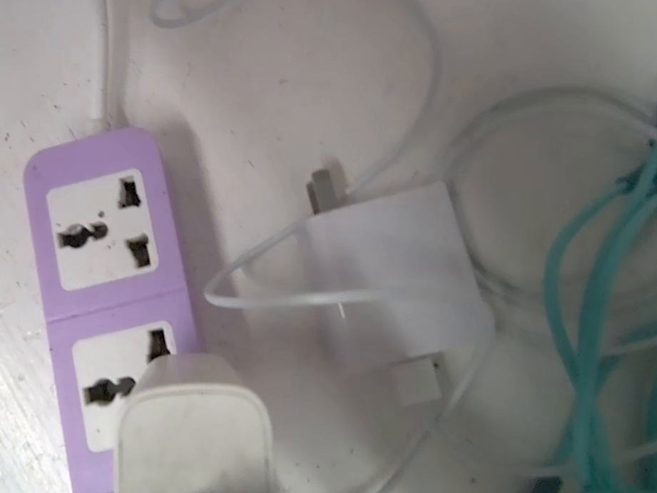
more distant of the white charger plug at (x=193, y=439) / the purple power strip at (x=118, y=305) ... purple power strip
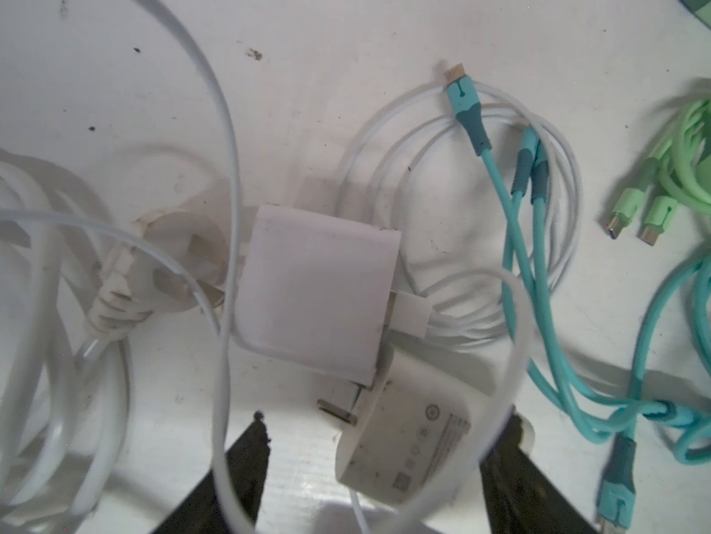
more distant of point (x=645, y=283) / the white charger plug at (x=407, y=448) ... point (x=645, y=283)
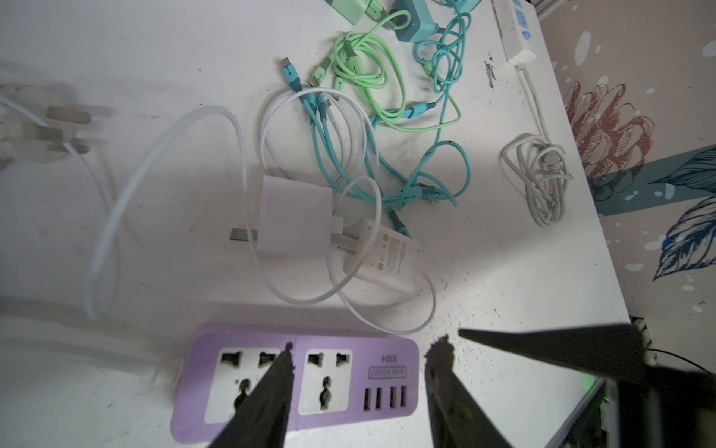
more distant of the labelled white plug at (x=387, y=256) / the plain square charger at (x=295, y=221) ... labelled white plug
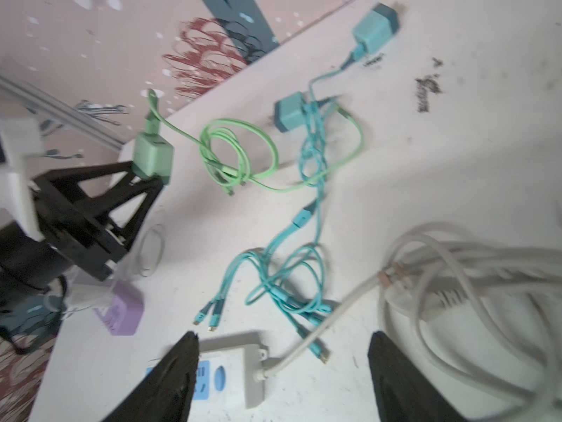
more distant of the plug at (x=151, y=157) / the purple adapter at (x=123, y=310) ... purple adapter
